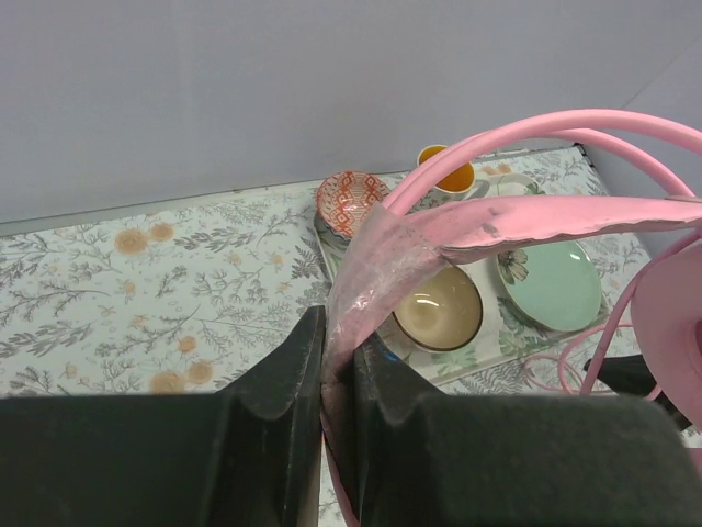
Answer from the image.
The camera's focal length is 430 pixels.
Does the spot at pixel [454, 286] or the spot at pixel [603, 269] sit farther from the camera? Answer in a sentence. Between the spot at pixel [603, 269] and the spot at pixel [454, 286], the one that lies farther from the camera is the spot at pixel [603, 269].
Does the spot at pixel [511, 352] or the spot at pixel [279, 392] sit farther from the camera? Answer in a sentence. Between the spot at pixel [279, 392] and the spot at pixel [511, 352], the one that lies farther from the camera is the spot at pixel [511, 352].
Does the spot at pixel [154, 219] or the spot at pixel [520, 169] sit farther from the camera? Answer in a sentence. Between the spot at pixel [520, 169] and the spot at pixel [154, 219], the one that lies farther from the camera is the spot at pixel [520, 169].
